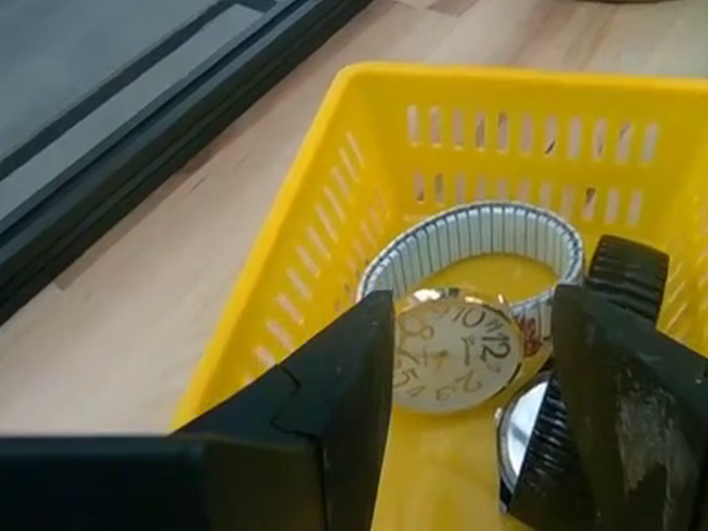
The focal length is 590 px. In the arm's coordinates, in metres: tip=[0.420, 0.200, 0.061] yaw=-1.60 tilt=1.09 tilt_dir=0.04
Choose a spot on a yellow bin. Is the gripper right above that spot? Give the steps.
Yellow bin: at (311, 221)
Where the gripper would land: (492, 427)
Error right in the image ~ -0.043 m
Error up in the image ~ 0.043 m
Image right, in the arm's axes = (cos(yaw), sin(yaw)) = (cos(-1.60), sin(-1.60)) = (-0.029, -1.000)
Image up, in the arm's axes = (-sin(yaw), cos(yaw)) = (1.000, -0.029)
Move = error right * image right + error up * image up = -0.043 * (-0.029, -1.000) + 0.043 * (1.000, -0.029) = (0.044, 0.042) m
Target = tip + move = (0.420, 0.200) + (0.044, 0.042) = (0.464, 0.242) m
Distance to move = sqrt(0.044**2 + 0.042**2) = 0.061 m
Lined up (within 0.02 m)? 0.061 >= 0.02, so no
